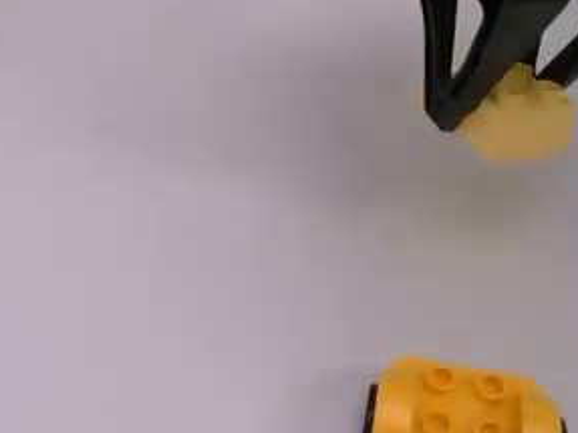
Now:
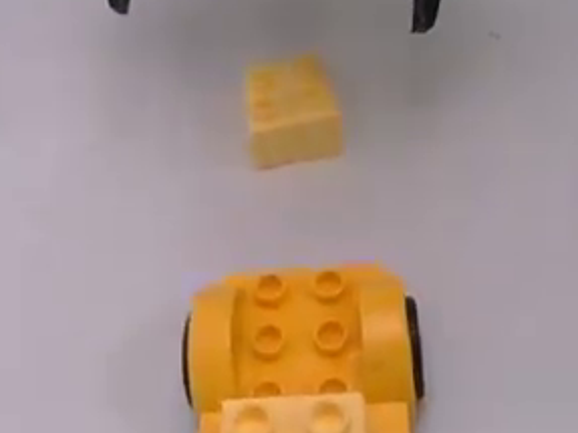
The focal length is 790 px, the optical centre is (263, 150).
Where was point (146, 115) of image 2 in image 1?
[327, 173]
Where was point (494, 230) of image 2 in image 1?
out of view
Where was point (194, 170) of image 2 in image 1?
[368, 238]
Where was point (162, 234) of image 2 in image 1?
[336, 293]
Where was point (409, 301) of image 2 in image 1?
[563, 423]
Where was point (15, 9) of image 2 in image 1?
[211, 33]
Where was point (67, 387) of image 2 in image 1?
[247, 414]
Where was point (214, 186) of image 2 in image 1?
[385, 258]
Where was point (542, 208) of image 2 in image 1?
out of view
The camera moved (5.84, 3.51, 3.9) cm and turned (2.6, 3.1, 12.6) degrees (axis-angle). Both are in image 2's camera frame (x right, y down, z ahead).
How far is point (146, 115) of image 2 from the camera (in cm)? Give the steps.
Match in image 1: (327, 173)
Lens distortion: small
Without the rotation = (327, 173) rotated by (-2.6, -3.1, -12.6) degrees = (292, 199)
Disparity in x = 292 - 146 = 146 px
Pixels from centre = 292 - 263 = 29 px
Depth = (focal length * move right - pixels from centre * move ahead) / disparity = (790 * 5.84 - 29 * 3.9) / 146 = (4613.6 - 113.1) / 146 = 4500.5 / 146 = 30.8 cm
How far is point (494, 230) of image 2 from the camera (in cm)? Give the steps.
Match in image 1: out of view, so can't triangulate
Depth by eye ~ 24.4 cm
